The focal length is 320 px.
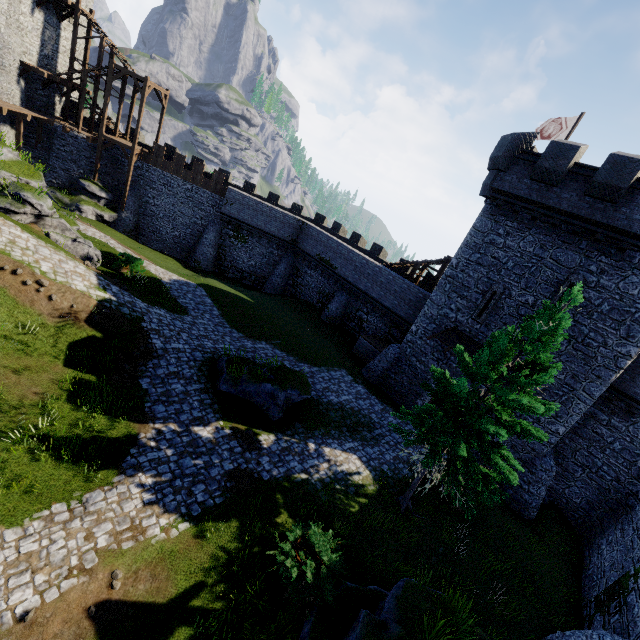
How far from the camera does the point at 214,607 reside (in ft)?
27.7

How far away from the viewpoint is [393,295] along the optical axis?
26.0 metres

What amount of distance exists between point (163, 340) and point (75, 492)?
778 centimetres

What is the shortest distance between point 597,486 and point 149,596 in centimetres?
2194

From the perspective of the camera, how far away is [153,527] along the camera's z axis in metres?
9.28

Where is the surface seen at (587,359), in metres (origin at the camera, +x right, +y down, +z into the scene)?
(13.09, 1.93, 15.66)

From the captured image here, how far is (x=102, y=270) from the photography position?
792 inches

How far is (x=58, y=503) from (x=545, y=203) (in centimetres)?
2300

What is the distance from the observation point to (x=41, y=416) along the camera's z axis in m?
10.7

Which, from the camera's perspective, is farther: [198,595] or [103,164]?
[103,164]

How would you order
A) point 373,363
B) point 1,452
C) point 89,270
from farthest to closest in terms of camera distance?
point 373,363 → point 89,270 → point 1,452

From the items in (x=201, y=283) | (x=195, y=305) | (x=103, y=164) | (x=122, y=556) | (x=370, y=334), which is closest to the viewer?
(x=122, y=556)

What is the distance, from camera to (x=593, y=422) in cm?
1775

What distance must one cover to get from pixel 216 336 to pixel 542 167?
19555 millimetres

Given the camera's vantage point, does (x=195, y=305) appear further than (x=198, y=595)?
Yes

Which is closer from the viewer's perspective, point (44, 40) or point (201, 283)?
point (201, 283)

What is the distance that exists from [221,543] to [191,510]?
1.37 m

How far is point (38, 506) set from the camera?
870 centimetres

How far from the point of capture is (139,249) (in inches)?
1161

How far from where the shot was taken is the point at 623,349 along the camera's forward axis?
14.8 m

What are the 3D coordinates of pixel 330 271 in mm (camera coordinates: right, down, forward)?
(1000, -4620, 30484)

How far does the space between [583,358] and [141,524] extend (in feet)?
64.6

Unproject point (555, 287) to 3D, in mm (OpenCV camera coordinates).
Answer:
(12131, -1674, 16484)
